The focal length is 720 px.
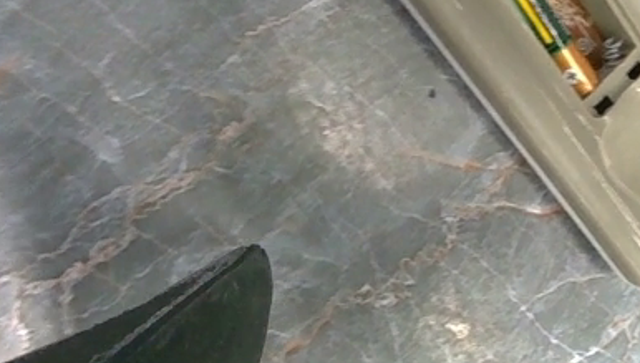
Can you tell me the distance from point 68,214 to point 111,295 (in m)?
0.02

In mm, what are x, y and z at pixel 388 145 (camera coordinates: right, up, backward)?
(17, 9, -174)

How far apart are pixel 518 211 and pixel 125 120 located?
9.6 centimetres

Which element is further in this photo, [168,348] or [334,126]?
[334,126]

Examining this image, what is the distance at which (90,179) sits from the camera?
16.1 centimetres

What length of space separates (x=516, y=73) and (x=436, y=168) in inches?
1.24

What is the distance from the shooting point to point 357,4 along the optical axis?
0.555 ft

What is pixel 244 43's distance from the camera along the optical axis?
0.17 m

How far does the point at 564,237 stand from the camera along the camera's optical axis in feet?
0.61

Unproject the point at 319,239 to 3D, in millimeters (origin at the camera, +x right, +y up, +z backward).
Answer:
(1, -14, -173)

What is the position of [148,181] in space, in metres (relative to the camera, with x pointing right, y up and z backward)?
(-0.035, 0.000, -0.164)

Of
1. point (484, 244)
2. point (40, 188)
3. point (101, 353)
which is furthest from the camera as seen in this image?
point (484, 244)

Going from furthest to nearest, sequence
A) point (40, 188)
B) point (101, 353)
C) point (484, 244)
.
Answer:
point (484, 244), point (40, 188), point (101, 353)

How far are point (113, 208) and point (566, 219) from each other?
4.35 inches

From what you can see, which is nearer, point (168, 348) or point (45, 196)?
point (168, 348)

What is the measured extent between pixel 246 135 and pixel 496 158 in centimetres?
6.2

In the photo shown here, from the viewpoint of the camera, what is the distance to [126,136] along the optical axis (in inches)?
6.37

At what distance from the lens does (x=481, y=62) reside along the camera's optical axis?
0.16 meters

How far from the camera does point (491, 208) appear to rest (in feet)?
0.59

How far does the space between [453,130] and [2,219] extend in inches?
3.88

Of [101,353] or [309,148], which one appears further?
[309,148]

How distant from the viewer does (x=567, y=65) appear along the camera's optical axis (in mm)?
162

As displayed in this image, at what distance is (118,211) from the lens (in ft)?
0.54
